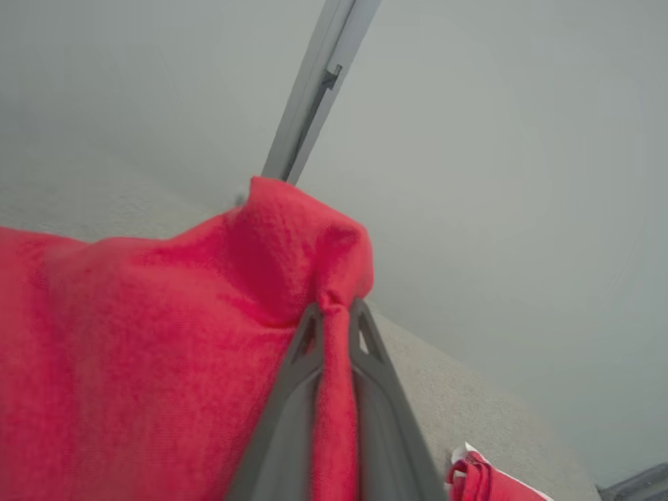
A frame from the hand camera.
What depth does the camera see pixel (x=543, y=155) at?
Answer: 46.5 cm
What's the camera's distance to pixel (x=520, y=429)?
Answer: 29.7 cm
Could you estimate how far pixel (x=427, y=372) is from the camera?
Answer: 29.7 cm
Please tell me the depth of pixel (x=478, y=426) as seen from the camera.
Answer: 27.2 cm
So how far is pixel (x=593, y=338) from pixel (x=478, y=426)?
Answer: 43.8 cm
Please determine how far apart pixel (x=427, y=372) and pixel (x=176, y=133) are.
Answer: 53.7 cm
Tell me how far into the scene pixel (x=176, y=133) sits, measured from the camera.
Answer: 57.9 cm
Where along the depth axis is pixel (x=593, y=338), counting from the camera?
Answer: 57.0 cm
